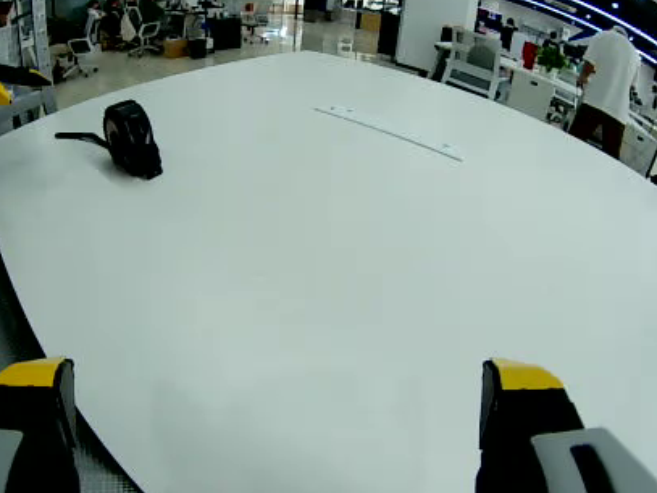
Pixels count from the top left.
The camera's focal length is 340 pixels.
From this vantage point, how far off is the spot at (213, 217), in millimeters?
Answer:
347 mm.
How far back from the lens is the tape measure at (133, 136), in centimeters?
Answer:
35.0 cm.
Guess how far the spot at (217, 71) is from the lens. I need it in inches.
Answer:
32.2 in.
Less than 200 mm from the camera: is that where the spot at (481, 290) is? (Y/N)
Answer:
N.
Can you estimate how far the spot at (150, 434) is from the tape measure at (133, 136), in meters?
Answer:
0.336 m.
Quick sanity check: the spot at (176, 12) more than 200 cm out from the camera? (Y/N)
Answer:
Y.
